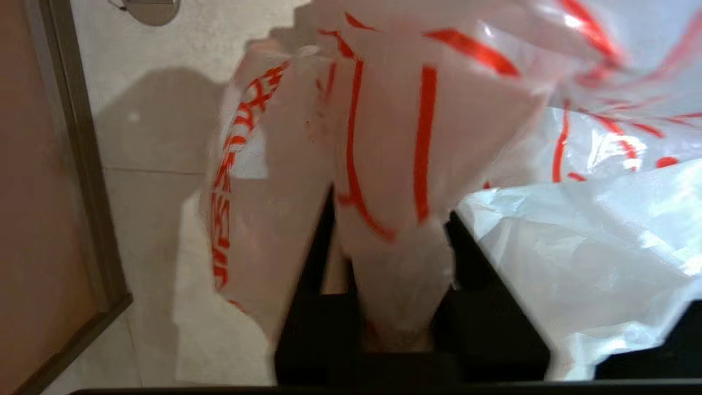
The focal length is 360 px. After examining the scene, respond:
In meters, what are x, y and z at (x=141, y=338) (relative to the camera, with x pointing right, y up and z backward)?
(-0.300, -0.194, -0.510)

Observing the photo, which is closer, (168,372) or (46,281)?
(46,281)

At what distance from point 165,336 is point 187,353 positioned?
1.64 inches

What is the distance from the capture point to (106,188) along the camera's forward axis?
435 millimetres

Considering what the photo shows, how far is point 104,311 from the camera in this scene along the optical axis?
0.442m

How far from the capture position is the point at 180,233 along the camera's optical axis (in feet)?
1.490

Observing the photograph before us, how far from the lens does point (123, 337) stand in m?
0.513

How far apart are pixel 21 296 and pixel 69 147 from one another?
0.155 m

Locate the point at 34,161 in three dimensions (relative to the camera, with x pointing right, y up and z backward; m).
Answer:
(-0.307, 0.041, -0.344)

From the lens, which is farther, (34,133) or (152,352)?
(152,352)

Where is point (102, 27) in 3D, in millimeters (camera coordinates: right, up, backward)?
(-257, 184, -367)

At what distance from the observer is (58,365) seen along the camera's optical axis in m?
0.369

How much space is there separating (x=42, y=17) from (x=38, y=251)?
22.7cm

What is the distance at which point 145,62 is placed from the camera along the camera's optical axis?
379mm

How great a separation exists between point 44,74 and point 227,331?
0.366 m

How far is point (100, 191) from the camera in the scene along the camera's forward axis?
42.8cm

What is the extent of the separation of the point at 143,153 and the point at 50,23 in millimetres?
145

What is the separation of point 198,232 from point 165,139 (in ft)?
0.401

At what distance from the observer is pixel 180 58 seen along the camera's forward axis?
37.5 centimetres

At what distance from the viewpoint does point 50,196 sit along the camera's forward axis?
0.365m
